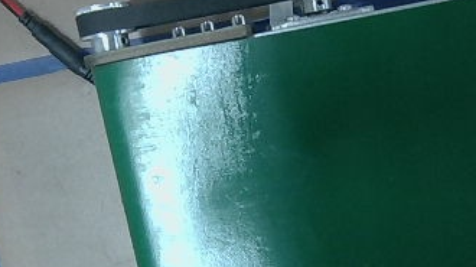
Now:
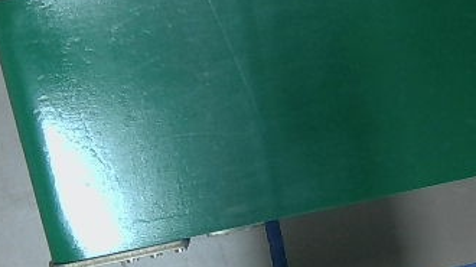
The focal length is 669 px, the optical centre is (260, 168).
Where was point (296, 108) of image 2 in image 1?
[447, 198]
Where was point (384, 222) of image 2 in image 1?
out of view
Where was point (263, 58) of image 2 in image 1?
[410, 138]
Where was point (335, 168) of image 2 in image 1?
out of view
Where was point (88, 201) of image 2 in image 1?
out of view
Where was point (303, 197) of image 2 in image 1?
out of view
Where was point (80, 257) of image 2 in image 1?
out of view
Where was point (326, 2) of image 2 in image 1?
out of view
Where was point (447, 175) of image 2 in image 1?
out of view
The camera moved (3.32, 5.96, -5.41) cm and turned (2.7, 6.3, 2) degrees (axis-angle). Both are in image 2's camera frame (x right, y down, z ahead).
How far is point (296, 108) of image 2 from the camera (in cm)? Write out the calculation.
Same point in image 1: (447, 198)
Lens distortion: small
Without the rotation = (447, 198) rotated by (-2.7, -6.3, -2) degrees = (372, 223)
Shift in y = 223 - 108 = 115 px
Pixels from centre = 223 - 168 = 55 px
Depth = (focal length * move down - pixels from centre * move ahead) / shift = (669 * 5.96 - 55 * (-5.41)) / 115 = (3987.24 - (-297.55)) / 115 = 4284.79 / 115 = 37.3 cm
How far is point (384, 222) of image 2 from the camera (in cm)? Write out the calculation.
Same point in image 1: out of view, so can't triangulate
Estimated depth ~ 46.0 cm
